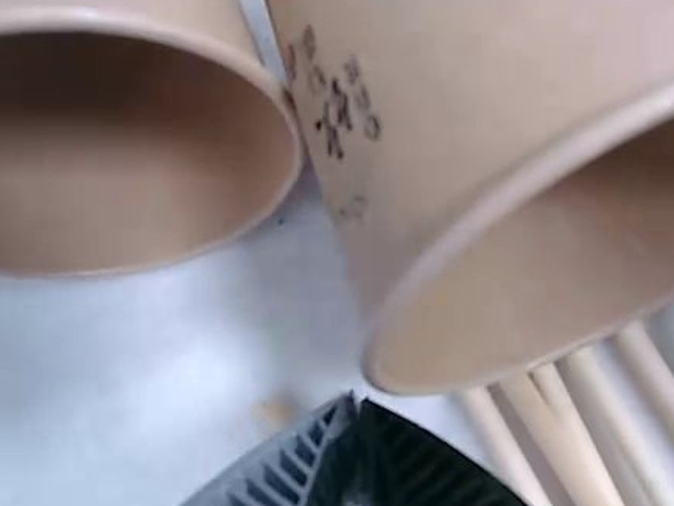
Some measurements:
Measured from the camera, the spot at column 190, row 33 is 0.094 m away.
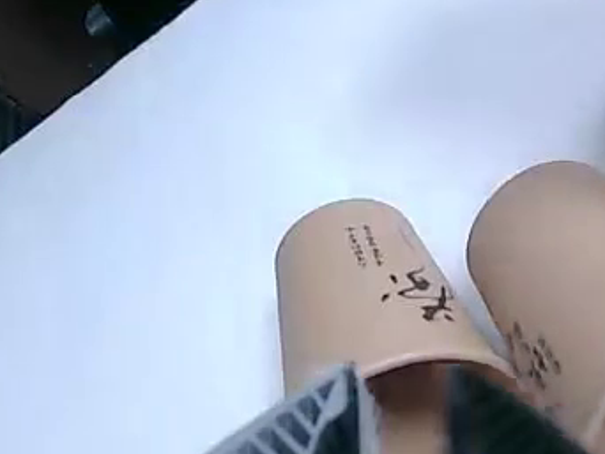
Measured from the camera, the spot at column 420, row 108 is 0.335 m away.
